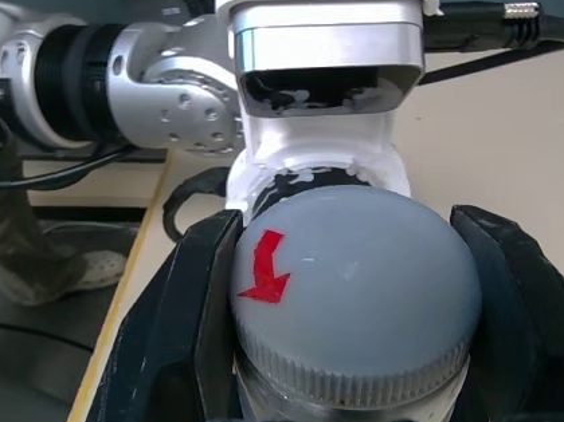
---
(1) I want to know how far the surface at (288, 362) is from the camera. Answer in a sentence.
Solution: The surface at (288, 362) lies at roughly 0.092m from the camera.
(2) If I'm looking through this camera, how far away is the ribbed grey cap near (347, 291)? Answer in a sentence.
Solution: The distance between the lens and the ribbed grey cap near (347, 291) is 0.098m.
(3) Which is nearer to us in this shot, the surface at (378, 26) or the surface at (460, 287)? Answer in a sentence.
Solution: Measured from the camera, the closer of the surface at (378, 26) and the surface at (460, 287) is the surface at (460, 287).
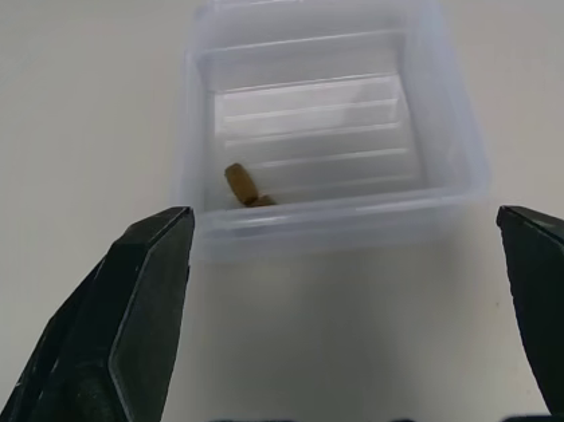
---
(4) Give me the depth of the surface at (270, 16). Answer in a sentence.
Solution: The camera sees the surface at (270, 16) at a depth of 0.252m.
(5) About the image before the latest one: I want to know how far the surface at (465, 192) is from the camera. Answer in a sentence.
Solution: The range from the camera to the surface at (465, 192) is 0.439m.
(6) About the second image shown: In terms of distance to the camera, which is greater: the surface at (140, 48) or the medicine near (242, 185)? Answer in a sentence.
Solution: Comparing how far the surface at (140, 48) and the medicine near (242, 185) are from the camera, the farther is the surface at (140, 48).
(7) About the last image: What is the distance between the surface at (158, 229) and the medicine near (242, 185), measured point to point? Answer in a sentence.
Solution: Going straight from the surface at (158, 229) to the medicine near (242, 185) covers 0.105m.
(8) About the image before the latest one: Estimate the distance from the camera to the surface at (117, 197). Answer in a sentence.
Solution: The surface at (117, 197) has a depth from the camera of 1.221m.
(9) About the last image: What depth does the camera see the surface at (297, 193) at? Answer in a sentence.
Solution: The range from the camera to the surface at (297, 193) is 0.217m.
